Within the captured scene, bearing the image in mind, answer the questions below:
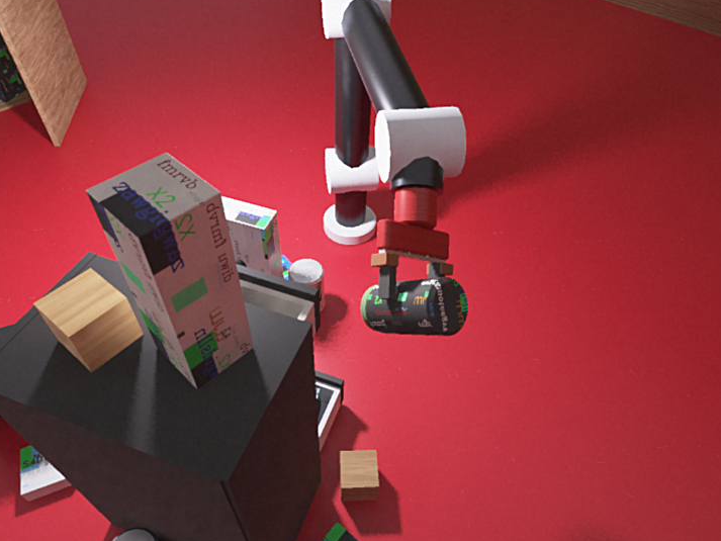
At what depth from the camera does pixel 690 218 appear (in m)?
1.385

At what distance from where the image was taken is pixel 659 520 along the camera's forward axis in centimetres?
86.1

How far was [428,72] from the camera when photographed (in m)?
1.887

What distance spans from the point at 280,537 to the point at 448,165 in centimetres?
55.9

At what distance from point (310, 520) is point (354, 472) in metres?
0.107

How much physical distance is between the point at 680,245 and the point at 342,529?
1.086m

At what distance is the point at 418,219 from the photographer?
0.704 metres

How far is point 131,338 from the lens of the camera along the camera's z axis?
531mm

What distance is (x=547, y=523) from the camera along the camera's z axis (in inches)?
33.56

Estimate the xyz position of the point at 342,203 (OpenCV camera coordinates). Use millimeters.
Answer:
(-43, -157, 1216)

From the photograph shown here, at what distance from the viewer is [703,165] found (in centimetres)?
155.4

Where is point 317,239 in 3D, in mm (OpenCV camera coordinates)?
(-108, -78, 1284)

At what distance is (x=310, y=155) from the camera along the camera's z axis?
152.0 centimetres

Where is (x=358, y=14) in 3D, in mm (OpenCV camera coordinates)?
(-3, -420, 855)

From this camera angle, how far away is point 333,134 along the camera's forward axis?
159.4 centimetres

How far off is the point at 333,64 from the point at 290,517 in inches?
63.32
